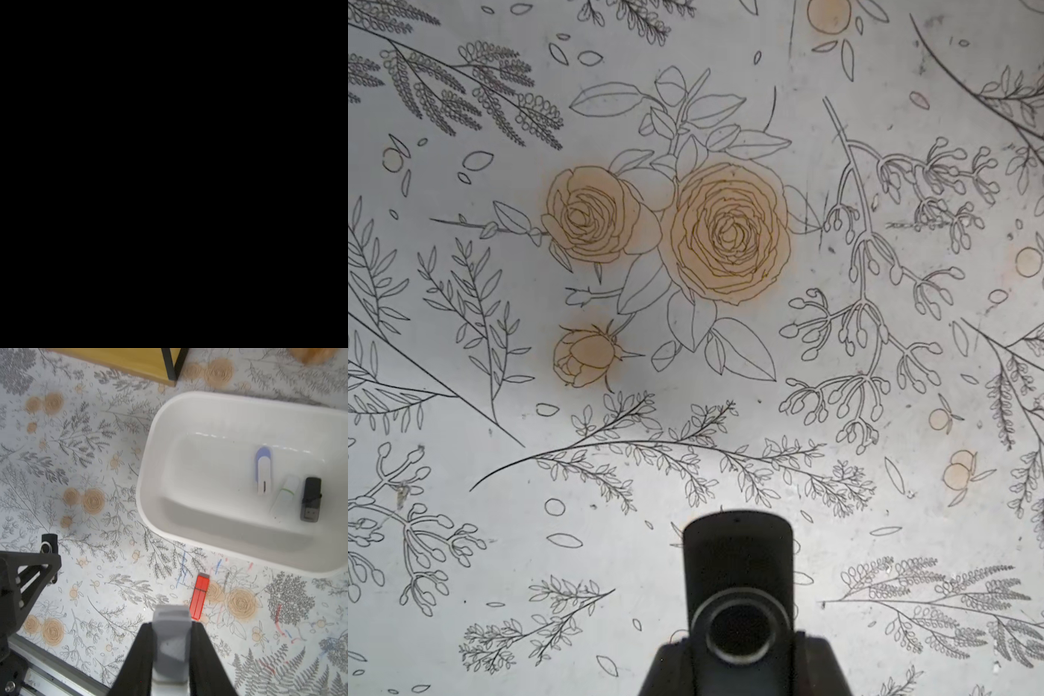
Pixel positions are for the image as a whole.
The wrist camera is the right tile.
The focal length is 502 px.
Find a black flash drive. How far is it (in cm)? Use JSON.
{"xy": [734, 570], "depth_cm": 8.8}
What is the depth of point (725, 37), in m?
0.14
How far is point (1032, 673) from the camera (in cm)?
18.7
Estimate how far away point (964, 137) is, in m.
0.15
